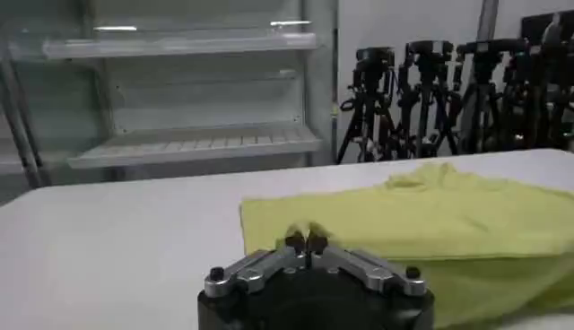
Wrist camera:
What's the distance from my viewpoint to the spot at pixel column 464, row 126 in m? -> 1.46 meters.
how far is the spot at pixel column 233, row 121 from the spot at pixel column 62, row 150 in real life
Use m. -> 0.67 meters.
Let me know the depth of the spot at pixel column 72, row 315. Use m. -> 0.28 meters.
